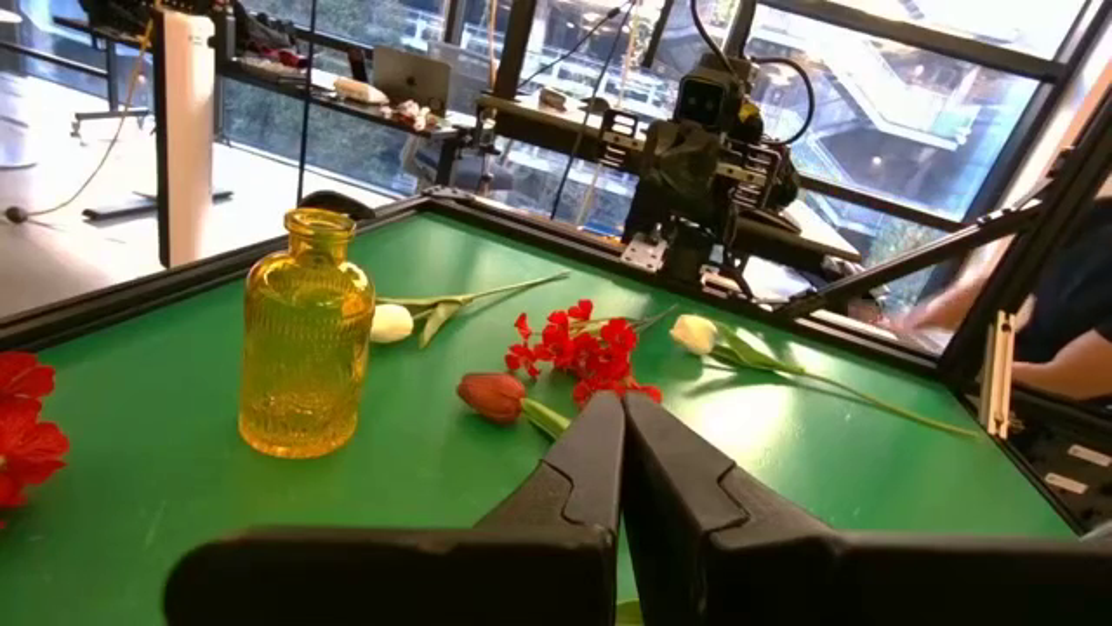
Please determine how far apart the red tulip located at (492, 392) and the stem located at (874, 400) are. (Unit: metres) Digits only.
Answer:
0.453
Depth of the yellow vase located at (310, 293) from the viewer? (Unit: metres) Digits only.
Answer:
0.281
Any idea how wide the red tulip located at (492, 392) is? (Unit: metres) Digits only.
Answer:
0.032
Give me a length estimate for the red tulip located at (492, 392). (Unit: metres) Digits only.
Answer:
0.045
